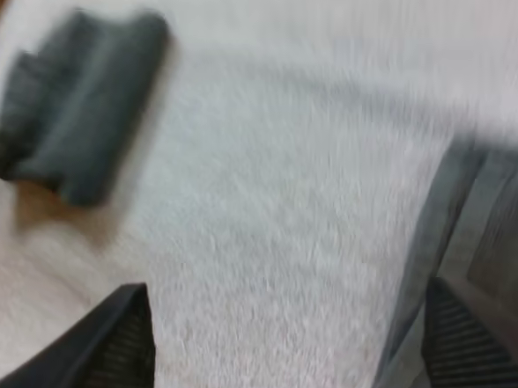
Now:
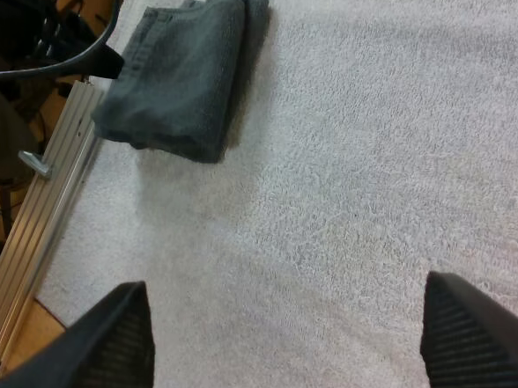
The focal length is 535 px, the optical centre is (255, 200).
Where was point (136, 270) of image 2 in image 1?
[1, 325]
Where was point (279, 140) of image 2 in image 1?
[175, 186]
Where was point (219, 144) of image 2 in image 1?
[107, 185]
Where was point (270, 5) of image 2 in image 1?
[171, 32]
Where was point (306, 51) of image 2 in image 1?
[208, 89]
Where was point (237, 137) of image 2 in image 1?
[128, 178]
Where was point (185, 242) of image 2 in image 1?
[60, 296]
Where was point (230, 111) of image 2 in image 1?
[122, 147]
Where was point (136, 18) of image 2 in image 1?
[23, 28]
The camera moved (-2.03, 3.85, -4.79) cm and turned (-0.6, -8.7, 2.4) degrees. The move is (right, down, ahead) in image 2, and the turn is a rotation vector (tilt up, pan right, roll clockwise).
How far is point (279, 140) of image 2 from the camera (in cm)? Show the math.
Match in image 1: (175, 186)
Lens distortion: small
With the camera's turn undone = (175, 186) rotated by (0.6, 8.7, -2.4) degrees = (256, 182)
Shift in y = 182 - 140 = 42 px
Pixels from centre = 182 - 200 = -18 px
Depth = (focal length * move down - pixels from centre * move ahead) / shift = (535 * 3.85 - (-18) * (-4.79)) / 42 = (2059.75 - 86.22) / 42 = 1973.53 / 42 = 47.0 cm
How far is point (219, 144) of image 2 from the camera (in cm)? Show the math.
Match in image 1: (107, 185)
Lens distortion: small
With the camera's turn undone = (107, 185) rotated by (0.6, 8.7, -2.4) degrees = (191, 184)
Shift in y = 184 - 144 = 40 px
Pixels from centre = 184 - 200 = -16 px
Depth = (focal length * move down - pixels from centre * move ahead) / shift = (535 * 3.85 - (-16) * (-4.79)) / 40 = (2059.75 - 76.64) / 40 = 1983.11 / 40 = 49.6 cm
